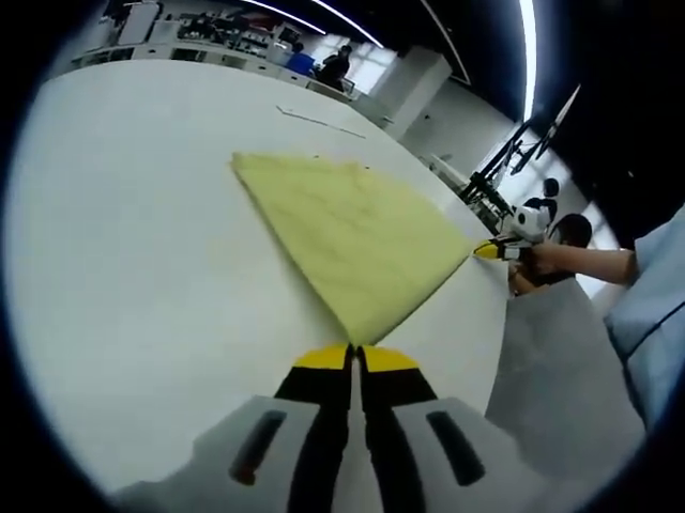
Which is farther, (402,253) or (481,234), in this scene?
(481,234)

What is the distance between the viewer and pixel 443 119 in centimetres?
407.1

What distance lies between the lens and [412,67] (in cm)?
313.9

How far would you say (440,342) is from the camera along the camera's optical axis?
0.590 feet

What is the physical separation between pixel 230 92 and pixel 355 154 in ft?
1.08

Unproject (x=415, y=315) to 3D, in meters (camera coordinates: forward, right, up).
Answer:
(0.187, 0.056, -0.056)

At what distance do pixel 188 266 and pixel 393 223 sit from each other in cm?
23.2

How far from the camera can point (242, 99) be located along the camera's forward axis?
13.71 inches

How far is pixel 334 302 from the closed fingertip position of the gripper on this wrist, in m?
0.03

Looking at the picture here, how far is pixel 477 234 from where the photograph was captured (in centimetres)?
58.1

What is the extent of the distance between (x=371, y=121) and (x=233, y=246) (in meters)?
3.12

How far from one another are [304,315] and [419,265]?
153 mm

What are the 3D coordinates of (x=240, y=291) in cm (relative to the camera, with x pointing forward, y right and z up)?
(11.8, -6.5, -2.3)

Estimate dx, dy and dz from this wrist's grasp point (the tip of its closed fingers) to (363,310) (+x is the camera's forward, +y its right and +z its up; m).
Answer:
(0.034, 0.011, 0.008)

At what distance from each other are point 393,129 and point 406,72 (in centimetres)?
129.9

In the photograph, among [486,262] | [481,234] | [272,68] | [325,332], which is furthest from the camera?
[272,68]

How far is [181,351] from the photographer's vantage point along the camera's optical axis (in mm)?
76

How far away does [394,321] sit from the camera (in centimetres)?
16.8

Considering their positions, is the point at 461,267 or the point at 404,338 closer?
the point at 404,338

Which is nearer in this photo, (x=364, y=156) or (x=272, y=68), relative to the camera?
(x=364, y=156)

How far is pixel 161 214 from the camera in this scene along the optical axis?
0.11 metres

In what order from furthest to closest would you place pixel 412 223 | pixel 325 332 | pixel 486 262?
pixel 486 262, pixel 412 223, pixel 325 332

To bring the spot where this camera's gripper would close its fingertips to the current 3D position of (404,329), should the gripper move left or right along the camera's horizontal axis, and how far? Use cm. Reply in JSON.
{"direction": "right", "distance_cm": 4.3}

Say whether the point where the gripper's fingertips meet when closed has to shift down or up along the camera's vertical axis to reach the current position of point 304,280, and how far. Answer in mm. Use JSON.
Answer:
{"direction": "up", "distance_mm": 31}

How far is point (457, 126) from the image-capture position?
395.1 cm

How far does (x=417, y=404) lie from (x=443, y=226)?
394 millimetres

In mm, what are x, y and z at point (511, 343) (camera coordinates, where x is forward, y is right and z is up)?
(264, 246, -142)
